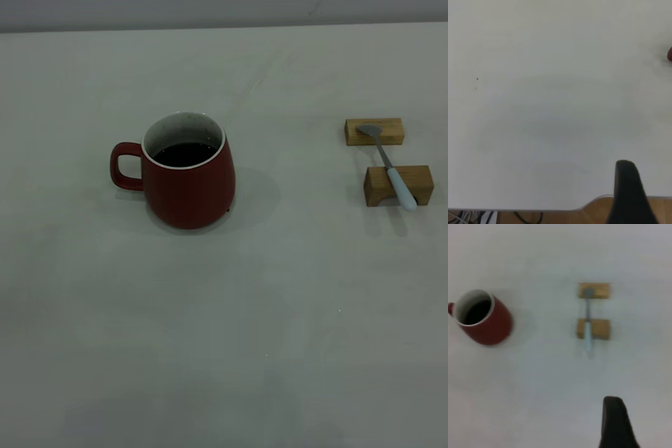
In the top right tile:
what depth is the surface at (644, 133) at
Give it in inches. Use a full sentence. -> The surface at (644, 133) sits 19.9 in from the camera.
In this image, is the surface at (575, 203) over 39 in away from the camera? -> no
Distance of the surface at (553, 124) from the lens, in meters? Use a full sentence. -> Seen from the camera, the surface at (553, 124) lies at a depth of 0.509 m.
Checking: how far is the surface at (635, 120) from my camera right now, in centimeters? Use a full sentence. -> The surface at (635, 120) sits 51.7 cm from the camera.
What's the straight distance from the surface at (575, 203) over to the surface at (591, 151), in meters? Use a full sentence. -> A string stretched from the surface at (575, 203) to the surface at (591, 151) would measure 0.090 m.
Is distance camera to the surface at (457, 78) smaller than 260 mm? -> no
